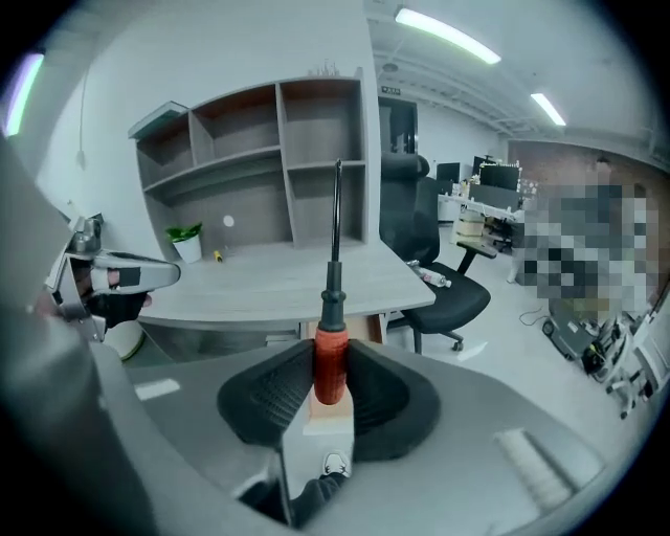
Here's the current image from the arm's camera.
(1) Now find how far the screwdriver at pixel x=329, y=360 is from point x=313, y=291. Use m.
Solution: 0.249 metres.
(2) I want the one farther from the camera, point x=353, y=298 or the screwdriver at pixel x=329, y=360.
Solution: Point x=353, y=298.
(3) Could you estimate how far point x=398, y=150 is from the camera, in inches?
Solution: 113.8 inches.
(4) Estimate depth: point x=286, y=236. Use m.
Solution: 0.663 metres.
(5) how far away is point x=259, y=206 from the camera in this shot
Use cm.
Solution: 60.2 centimetres.
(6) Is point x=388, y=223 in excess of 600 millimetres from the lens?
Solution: Yes.
